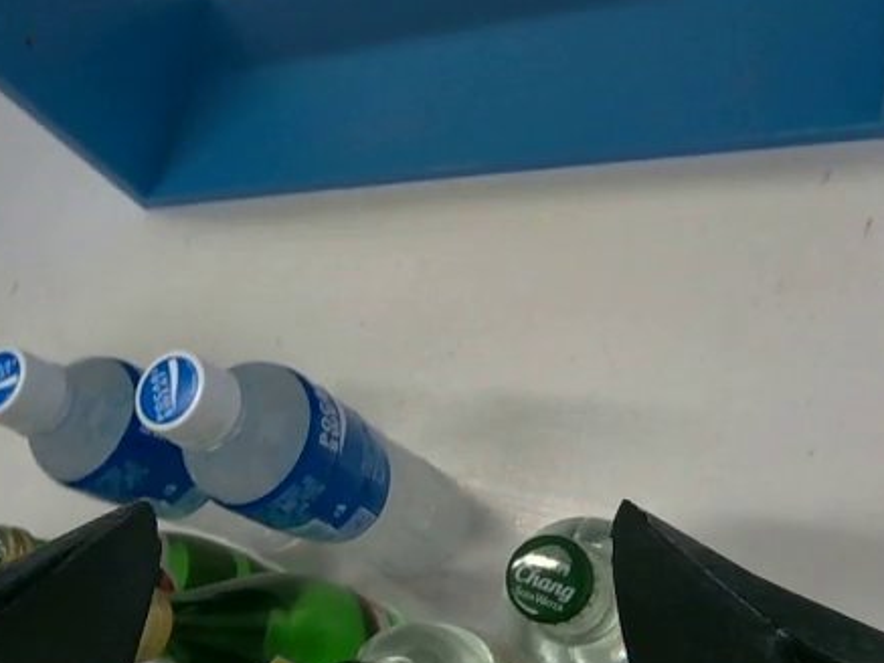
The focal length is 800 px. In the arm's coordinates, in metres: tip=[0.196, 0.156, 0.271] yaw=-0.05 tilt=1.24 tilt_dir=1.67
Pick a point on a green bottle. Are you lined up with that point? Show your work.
Green bottle: pixel (255, 639)
Where the gripper would land if lowered vertically: (529, 593)
Offset right in the picture ≈ -0.124 m
Offset up in the picture ≈ -0.007 m
Picture right, in the arm's axes = (cos(yaw), sin(yaw)) = (cos(-0.05), sin(-0.05)) = (0.999, -0.050)
Picture up, in the arm's axes = (-sin(yaw), cos(yaw)) = (0.050, 0.999)
Move = offset right × picture right + offset up × picture up = -0.124 × (0.999, -0.050) + (-0.007) × (0.050, 0.999) = (-0.124, -0.001) m
New position = tip + move = (0.196, 0.156) + (-0.124, -0.001) = (0.072, 0.155) m
Distance to move = √((-0.124)² + (-0.001)²) = 0.124 m
Lined up (within 0.02 m)? 0.124 ≥ 0.02, so no
